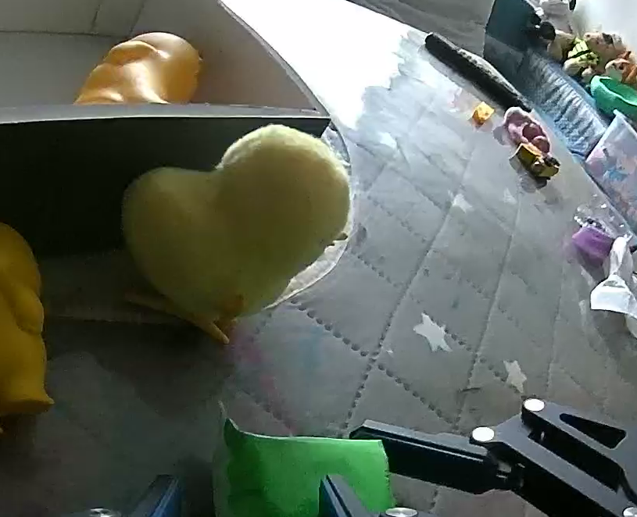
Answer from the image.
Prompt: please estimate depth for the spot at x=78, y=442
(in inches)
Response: The depth is 6.6 in.

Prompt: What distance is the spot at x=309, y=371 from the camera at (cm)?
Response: It's about 24.0 cm away.

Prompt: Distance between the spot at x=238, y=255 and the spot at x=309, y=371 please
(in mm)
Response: 73 mm or so.

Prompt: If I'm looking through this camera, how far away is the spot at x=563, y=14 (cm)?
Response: Somewhere near 230.6 cm.

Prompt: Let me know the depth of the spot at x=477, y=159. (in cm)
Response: I'd estimate 50.6 cm.

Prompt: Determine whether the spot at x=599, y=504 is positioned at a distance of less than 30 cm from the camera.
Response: Yes

